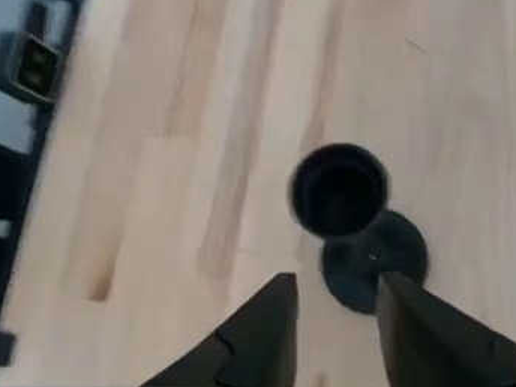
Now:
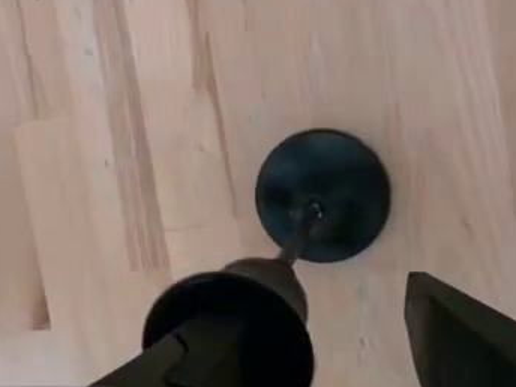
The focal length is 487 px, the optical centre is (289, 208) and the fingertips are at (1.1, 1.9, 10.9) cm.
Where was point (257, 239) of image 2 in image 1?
[309, 280]
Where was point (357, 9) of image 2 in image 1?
[442, 136]
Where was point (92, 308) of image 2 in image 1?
[150, 295]
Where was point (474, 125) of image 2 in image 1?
[508, 241]
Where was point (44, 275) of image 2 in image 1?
[119, 257]
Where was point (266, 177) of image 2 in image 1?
[335, 234]
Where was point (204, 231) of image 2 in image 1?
[269, 261]
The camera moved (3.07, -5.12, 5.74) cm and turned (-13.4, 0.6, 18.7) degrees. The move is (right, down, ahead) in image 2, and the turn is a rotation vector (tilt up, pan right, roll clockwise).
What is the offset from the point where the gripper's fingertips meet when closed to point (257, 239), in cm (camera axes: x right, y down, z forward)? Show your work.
Match in image 1: (309, 280)
Lens distortion: small
Corrected for the turn = (309, 280) rotated by (13.4, -0.6, -18.7) degrees = (307, 158)
Parallax in y = 158 - 239 = -81 px
Pixels from centre = 158 - 208 = -50 px
Depth = (focal length * move down - pixels from centre * move ahead) / parallax = (487 * (-5.12) - (-50) * 5.74) / (-81) = (-2493.44 - (-287)) / (-81) = -2206.44 / (-81) = 27.2 cm
Right of the camera = (x - centre x) * depth / focal length = (257 - 289) * 27.2 / 487 = -1.8 cm
Down from the camera = (y - centre y) * depth / focal length = (239 - 208) * 27.2 / 487 = 1.7 cm
From the fingertips = (right, down, depth) - fingertips = (-1.8, 1.7, 27.2) - (1.1, 1.9, 10.9) = (-2.9, -0.2, 16.3) cm
Would closing now pinch that exact spot? no
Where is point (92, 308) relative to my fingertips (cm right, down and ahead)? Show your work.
Match in image 1: (150, 295)
Lens distortion: small
Corrected for the turn = (150, 295) rotated by (13.4, -0.6, -18.7) degrees = (164, 222)
Parallax in y = 222 - 308 = -86 px
Pixels from centre = 222 - 208 = 14 px
Depth = (focal length * move down - pixels from centre * move ahead) / parallax = (487 * (-5.12) - 14 * 5.74) / (-86) = (-2493.44 - 80.36) / (-86) = -2573.8 / (-86) = 29.9 cm
Right of the camera = (x - centre x) * depth / focal length = (92 - 289) * 29.9 / 487 = -12.1 cm
Down from the camera = (y - centre y) * depth / focal length = (308 - 208) * 29.9 / 487 = 6.1 cm
From the fingertips = (right, down, depth) - fingertips = (-12.1, 6.1, 29.9) - (1.1, 1.9, 10.9) = (-13.2, 4.2, 19.0) cm
Would closing now pinch that exact spot? no
